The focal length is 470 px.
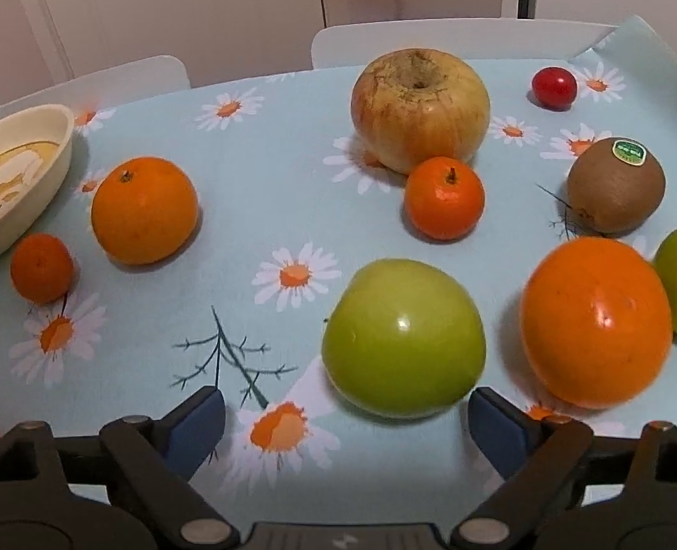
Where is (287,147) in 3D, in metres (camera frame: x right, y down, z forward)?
(-0.032, -0.080, 0.290)

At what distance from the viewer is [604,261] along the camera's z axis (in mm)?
145

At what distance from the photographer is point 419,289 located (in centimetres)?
14.7

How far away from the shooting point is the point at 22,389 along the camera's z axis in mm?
190

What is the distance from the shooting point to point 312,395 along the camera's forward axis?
0.178 meters

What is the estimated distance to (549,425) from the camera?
96 mm

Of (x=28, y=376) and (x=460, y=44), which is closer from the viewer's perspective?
(x=28, y=376)

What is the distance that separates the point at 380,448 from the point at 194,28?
125.3cm

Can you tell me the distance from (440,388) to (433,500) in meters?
0.041

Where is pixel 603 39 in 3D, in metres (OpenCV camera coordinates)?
(0.222, -0.200, 0.320)

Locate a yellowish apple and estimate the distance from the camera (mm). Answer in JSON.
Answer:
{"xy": [420, 108], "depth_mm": 214}

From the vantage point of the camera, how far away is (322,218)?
0.244 metres

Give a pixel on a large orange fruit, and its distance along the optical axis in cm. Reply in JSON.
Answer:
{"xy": [597, 321], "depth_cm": 13.7}

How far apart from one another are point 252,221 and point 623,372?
0.190m

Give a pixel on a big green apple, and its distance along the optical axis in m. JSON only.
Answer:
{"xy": [404, 336], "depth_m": 0.142}

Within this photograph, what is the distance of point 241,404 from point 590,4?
0.470 meters

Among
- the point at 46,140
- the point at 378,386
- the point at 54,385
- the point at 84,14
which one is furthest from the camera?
the point at 84,14

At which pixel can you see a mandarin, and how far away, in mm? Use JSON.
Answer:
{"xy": [443, 198], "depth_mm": 208}

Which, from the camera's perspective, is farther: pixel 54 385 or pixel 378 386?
pixel 54 385

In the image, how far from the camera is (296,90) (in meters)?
0.336

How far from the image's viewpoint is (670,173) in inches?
9.63

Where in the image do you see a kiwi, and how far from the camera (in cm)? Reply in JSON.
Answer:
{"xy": [616, 184], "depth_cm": 19.6}
